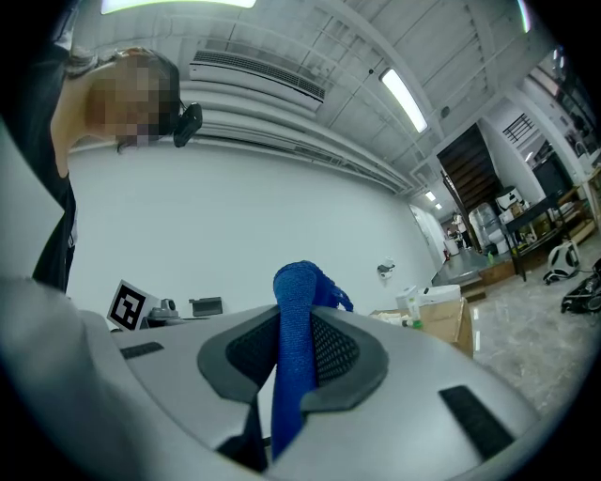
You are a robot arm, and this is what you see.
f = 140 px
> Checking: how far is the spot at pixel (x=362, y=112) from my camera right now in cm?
145 centimeters
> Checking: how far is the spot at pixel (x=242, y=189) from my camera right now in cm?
119 centimeters
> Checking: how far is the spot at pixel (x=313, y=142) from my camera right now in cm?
147 centimeters
